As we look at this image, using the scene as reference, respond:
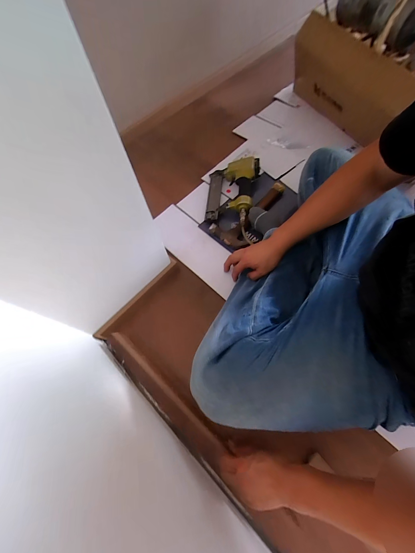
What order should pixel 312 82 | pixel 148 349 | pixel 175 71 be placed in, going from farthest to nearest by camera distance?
pixel 312 82
pixel 175 71
pixel 148 349

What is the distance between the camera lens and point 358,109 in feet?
2.84

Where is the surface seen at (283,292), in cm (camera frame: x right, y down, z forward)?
(17.6, 3.6, 55.2)

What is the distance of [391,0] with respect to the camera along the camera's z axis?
712mm

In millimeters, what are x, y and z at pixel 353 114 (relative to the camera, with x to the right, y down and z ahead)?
(537, -594, 878)

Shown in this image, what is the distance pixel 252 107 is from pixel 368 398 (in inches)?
55.72

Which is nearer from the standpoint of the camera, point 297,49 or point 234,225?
point 234,225

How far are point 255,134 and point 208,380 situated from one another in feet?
3.02

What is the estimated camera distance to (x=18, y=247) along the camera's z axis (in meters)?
0.48

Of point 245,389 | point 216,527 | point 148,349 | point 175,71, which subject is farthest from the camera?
point 175,71

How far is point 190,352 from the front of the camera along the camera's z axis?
63.2cm

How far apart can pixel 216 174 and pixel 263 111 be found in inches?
16.72

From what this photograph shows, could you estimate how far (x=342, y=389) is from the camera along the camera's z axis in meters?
0.40

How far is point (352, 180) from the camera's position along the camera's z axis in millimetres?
467

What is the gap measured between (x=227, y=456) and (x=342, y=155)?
73.8 centimetres

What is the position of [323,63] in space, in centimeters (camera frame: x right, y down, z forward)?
(48.6, -89.5, 100.4)

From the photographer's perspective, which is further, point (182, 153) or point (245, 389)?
point (182, 153)

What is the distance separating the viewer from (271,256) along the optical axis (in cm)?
58.1

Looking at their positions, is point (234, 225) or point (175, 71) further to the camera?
point (175, 71)

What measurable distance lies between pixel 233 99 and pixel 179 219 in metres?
0.81

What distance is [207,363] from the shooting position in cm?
39.6

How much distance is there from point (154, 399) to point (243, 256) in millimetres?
414

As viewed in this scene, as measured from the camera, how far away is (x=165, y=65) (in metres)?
0.84
